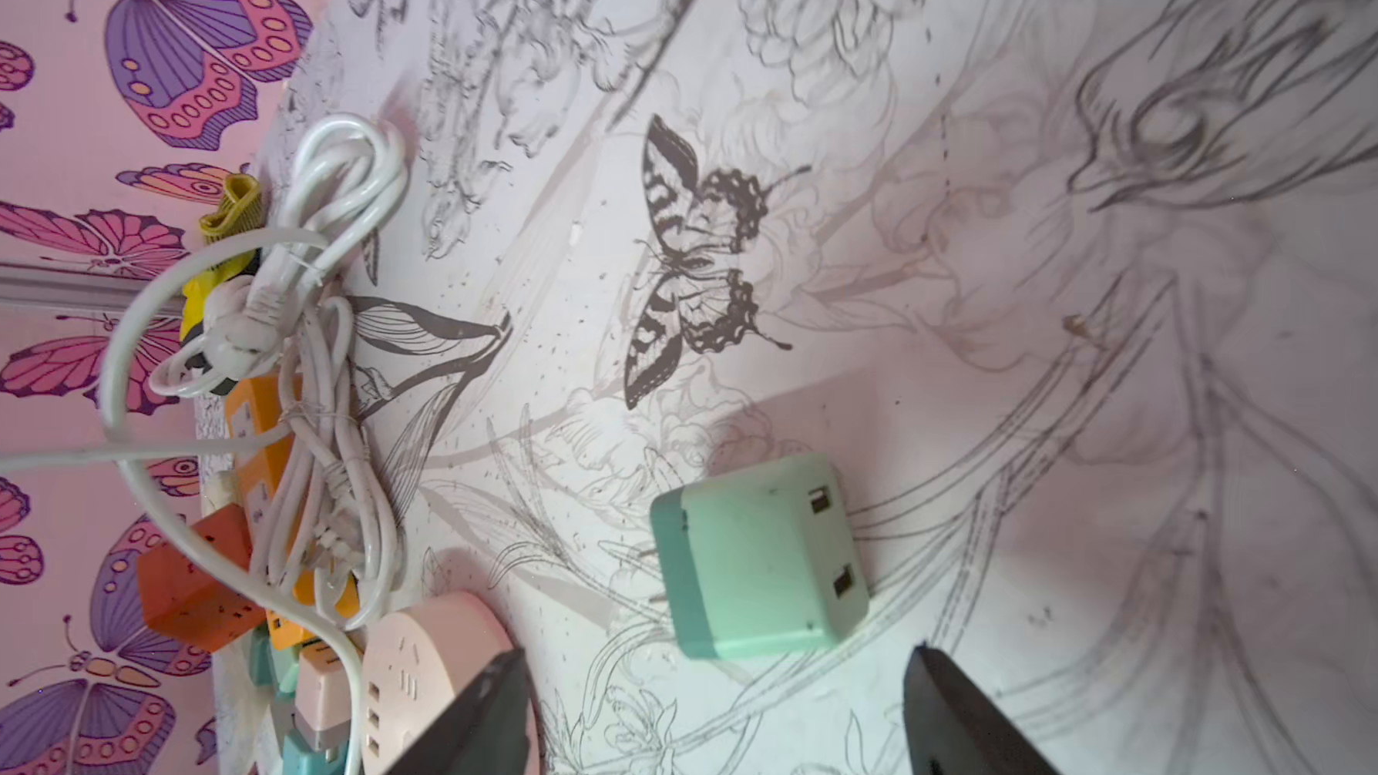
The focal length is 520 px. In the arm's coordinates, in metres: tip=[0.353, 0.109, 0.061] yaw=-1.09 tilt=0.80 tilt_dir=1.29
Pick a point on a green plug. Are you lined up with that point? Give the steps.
Green plug: at (757, 559)
Where the gripper would land if lowered straight down: (782, 640)
Offset right in the image ≈ -0.006 m
Offset up in the image ≈ 0.014 m
Image right, in the arm's axes = (cos(yaw), sin(yaw)) = (cos(-1.09), sin(-1.09)) = (0.462, -0.887)
Image up, in the arm's axes = (-sin(yaw), cos(yaw)) = (0.887, 0.462)
Move = offset right × image right + offset up × image up = -0.006 × (0.462, -0.887) + 0.014 × (0.887, 0.462) = (0.010, 0.012) m
New position = tip + move = (0.353, 0.109) + (0.010, 0.012) = (0.363, 0.121) m
Length of the move = √(0.010² + 0.012²) = 0.016 m
Lined up (within 0.02 m)? 0.016 < 0.02, so yes
